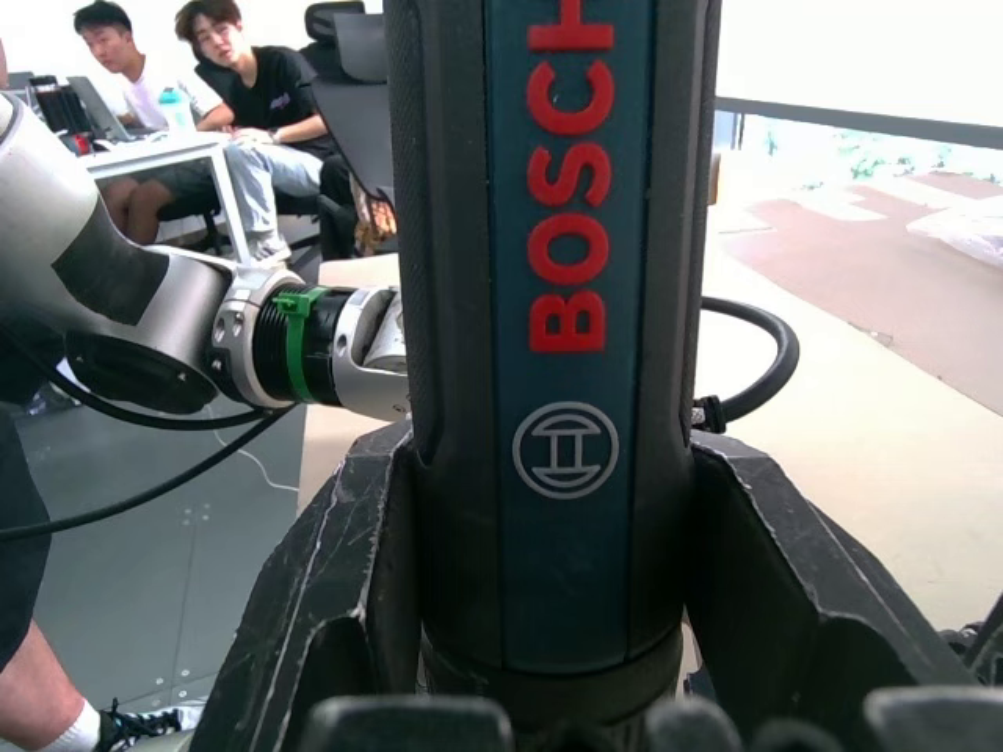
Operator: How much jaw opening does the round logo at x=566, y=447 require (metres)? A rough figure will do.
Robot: 0.01 m.
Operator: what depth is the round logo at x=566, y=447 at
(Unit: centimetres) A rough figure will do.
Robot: 7 cm.
